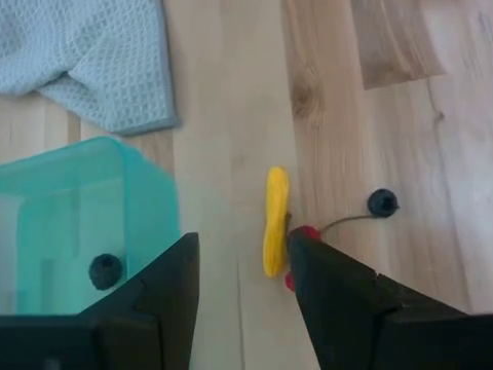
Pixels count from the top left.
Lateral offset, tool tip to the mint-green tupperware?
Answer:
Looks like 18 cm to the left.
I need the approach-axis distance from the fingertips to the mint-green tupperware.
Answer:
17 cm or so.
